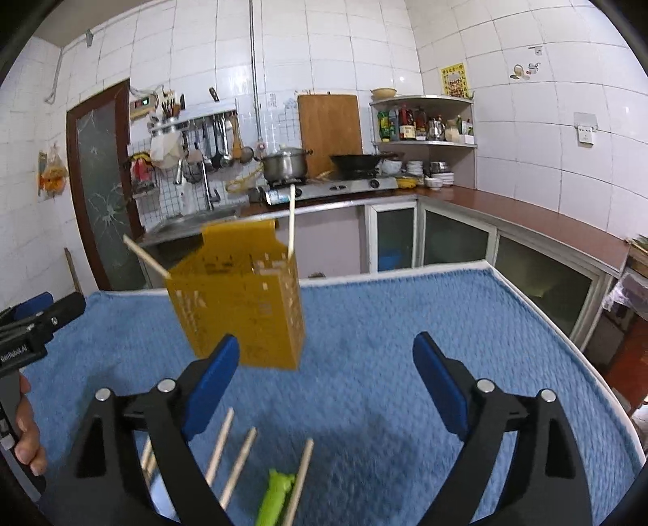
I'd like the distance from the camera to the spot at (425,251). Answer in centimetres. It's 133.3 cm away.
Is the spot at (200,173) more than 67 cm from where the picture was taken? yes
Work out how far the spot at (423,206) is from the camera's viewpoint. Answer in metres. I'd say 1.235 m.
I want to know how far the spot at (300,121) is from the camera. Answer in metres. The camera is 1.449 m from the spot at (300,121).
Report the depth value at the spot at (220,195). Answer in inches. Roughly 57.0 in from the viewpoint.
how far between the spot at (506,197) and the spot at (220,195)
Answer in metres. ~1.782 m
